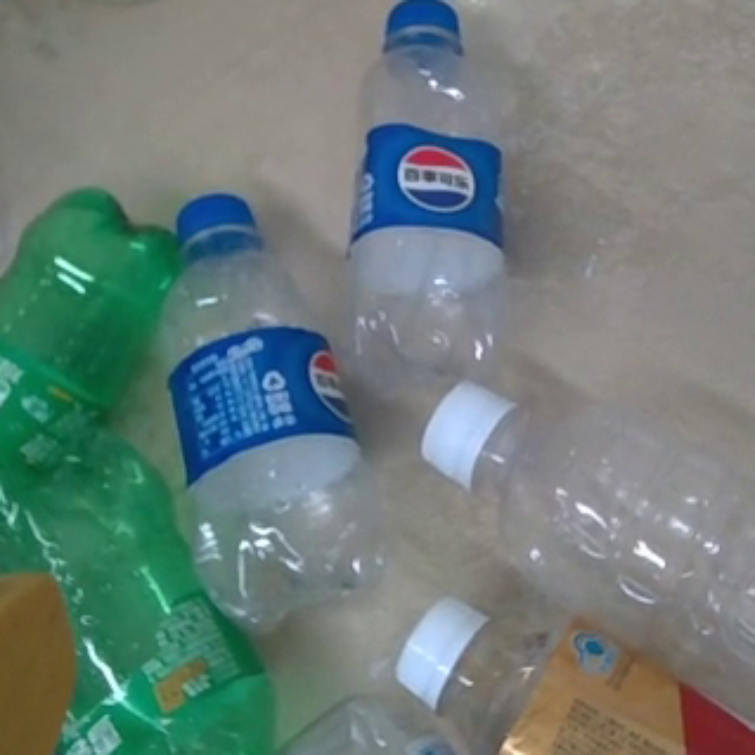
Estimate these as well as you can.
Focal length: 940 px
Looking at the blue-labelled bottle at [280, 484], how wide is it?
I'd say 5.4 cm.
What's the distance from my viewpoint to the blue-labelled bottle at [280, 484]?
The depth is 28.6 cm.
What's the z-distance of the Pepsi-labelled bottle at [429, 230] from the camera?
Estimated at 31.0 cm.
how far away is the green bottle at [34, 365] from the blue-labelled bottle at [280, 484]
It comes to 10.4 cm.
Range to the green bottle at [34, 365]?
32.0 cm from the camera.
